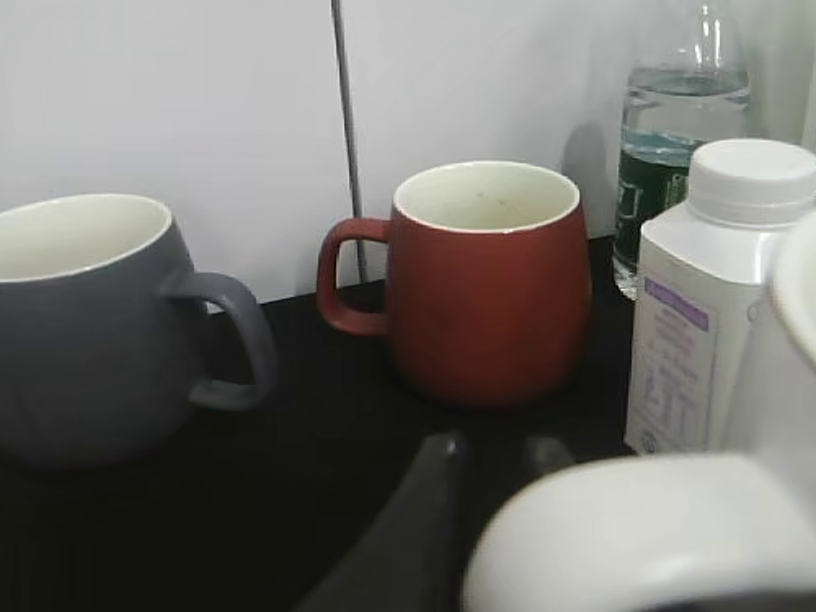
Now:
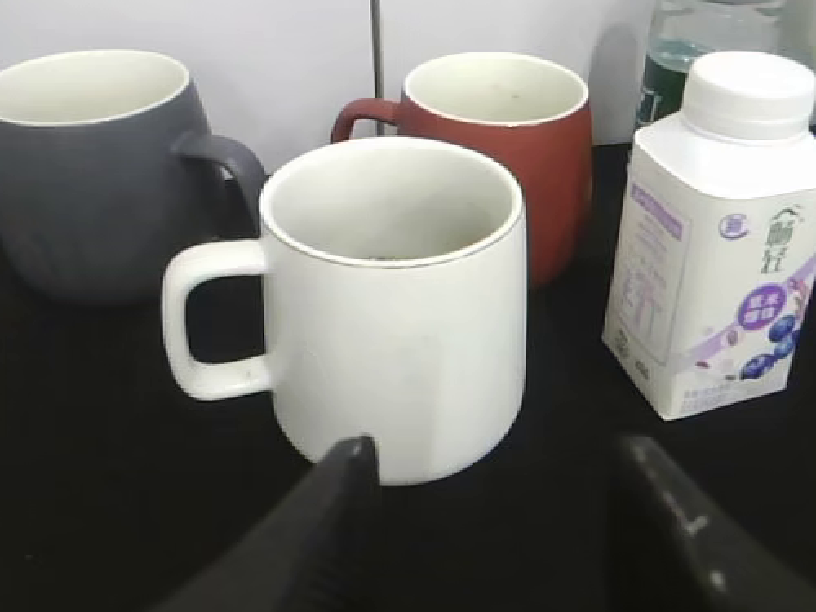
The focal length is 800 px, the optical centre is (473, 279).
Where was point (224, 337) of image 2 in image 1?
[228, 485]
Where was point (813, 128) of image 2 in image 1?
hidden
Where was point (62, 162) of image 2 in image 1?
[45, 318]
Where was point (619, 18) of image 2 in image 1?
[585, 118]
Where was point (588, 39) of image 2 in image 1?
[557, 141]
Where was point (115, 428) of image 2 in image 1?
[121, 606]
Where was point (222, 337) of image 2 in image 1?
[227, 485]
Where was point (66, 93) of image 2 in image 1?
[39, 245]
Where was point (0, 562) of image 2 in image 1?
out of view
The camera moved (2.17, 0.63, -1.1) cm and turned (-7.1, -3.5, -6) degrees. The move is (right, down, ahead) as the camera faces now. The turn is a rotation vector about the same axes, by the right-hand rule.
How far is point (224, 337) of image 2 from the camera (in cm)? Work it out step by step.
Same point in image 1: (228, 485)
Lens distortion: small
Corrected for the turn = (228, 485) rotated by (7.1, 3.5, 6) degrees = (271, 357)
Disparity in x = 271 - 224 = 47 px
Pixels from centre = 271 - 473 = -202 px
Depth = (focal length * move right - pixels from centre * move ahead) / disparity = (800 * 2.17 - (-202) * (-1.1)) / 47 = (1736 - 222.2) / 47 = 1513.8 / 47 = 32.2 cm
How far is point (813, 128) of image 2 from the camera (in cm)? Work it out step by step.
Same point in image 1: hidden, so can't triangulate
Estimated depth ≈ 51.0 cm
